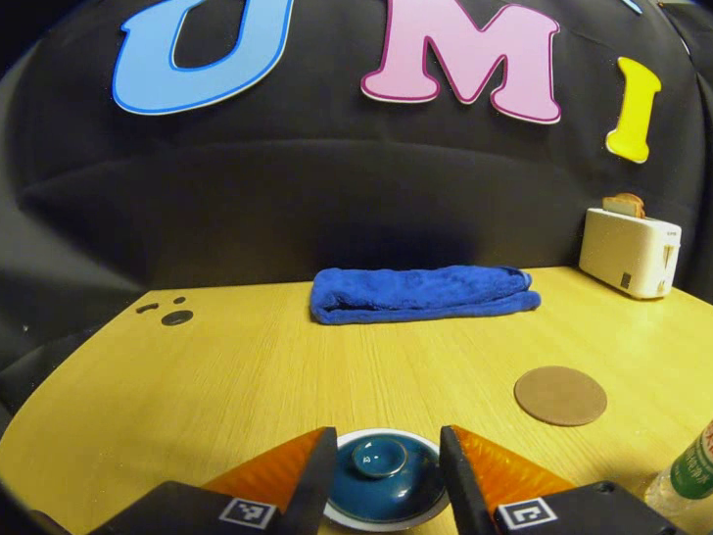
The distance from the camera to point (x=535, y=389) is 9.7 inches.
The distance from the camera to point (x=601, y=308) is 16.0 inches.
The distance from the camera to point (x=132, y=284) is 21.2 inches.
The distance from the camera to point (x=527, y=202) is 20.6 inches.
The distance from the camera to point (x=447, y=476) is 3.9 inches.
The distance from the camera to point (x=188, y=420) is 9.1 inches.
